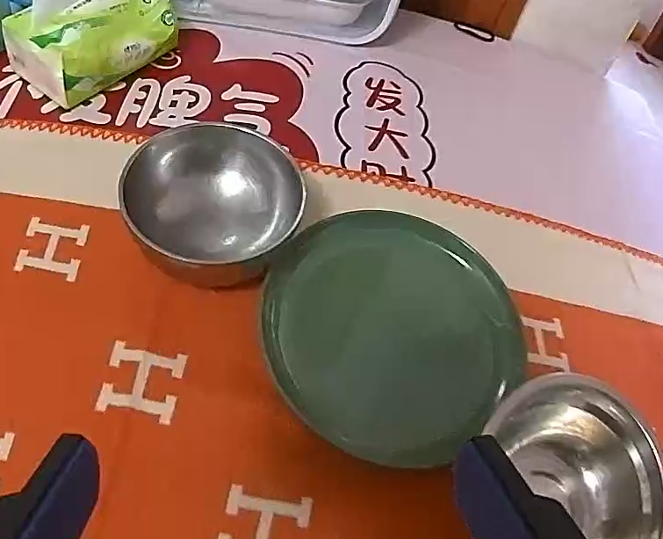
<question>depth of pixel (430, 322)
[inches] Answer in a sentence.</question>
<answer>It's 13.8 in away.</answer>
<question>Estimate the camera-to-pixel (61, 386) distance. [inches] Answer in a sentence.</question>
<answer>The camera is 11.0 in from pixel (61, 386).</answer>
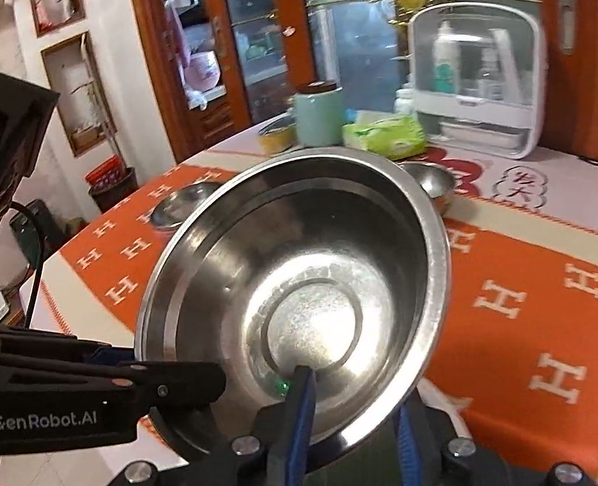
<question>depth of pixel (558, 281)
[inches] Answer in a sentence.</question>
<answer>It's 12.8 in away.</answer>
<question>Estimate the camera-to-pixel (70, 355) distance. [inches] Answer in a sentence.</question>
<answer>The camera is 5.8 in from pixel (70, 355).</answer>
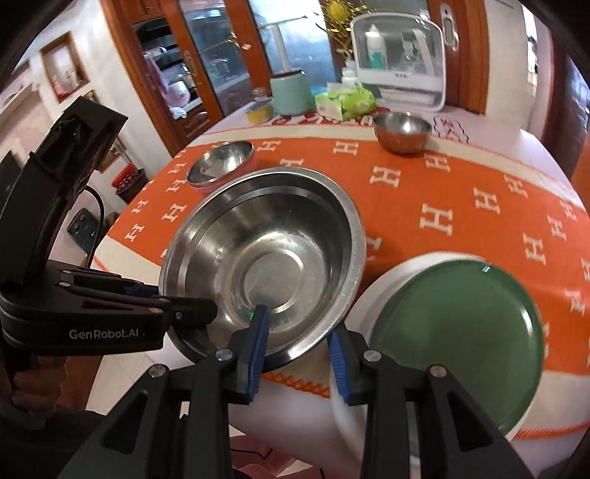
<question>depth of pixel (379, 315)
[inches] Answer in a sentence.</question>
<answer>It's 6.7 in away.</answer>
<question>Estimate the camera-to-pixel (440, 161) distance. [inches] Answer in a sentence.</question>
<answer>The camera is 12.4 in from pixel (440, 161).</answer>
